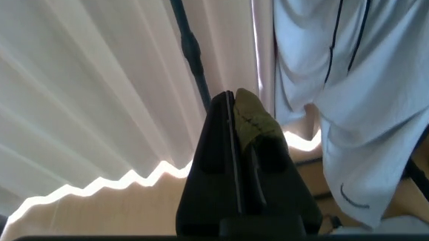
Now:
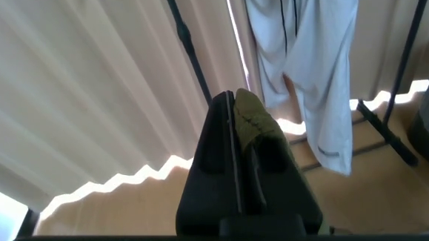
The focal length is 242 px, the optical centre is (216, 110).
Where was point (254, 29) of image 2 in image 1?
[279, 39]
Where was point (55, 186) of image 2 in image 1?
[27, 189]
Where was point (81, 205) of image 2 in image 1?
[56, 207]
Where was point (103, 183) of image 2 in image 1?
[82, 187]
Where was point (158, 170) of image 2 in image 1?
[145, 177]
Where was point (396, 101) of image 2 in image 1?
hidden
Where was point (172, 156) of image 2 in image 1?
[162, 161]
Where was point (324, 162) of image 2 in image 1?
[348, 211]
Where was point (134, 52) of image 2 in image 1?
[120, 56]
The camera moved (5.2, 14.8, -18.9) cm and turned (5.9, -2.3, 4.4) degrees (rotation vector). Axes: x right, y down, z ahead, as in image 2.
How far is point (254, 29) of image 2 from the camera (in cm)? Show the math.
In image 1: (279, 39)
Lens distortion: small
Corrected for the turn = (279, 39) rotated by (-5.9, 2.3, -4.4) degrees = (283, 60)
Parallax in y = 60 - 29 = 31 px
Pixels from centre = 60 - 110 = -50 px
Depth = (focal length · move down - pixels from centre · move ahead) / parallax = (242 · 14.8 - (-50) · (-18.9)) / 31 = (3581.6 - 945) / 31 = 2636.6 / 31 = 85.1 cm
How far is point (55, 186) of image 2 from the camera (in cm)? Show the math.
In image 1: (27, 189)
Lens distortion: small
Corrected for the turn = (27, 189) rotated by (-5.9, 2.3, -4.4) degrees = (42, 229)
Parallax in y = 229 - 186 = 43 px
Pixels from centre = 229 - 110 = 119 px
Depth = (focal length · move down - pixels from centre · move ahead) / parallax = (242 · 14.8 - 119 · (-18.9)) / 43 = (3581.6 - (-2249.1)) / 43 = 5830.7 / 43 = 135.6 cm
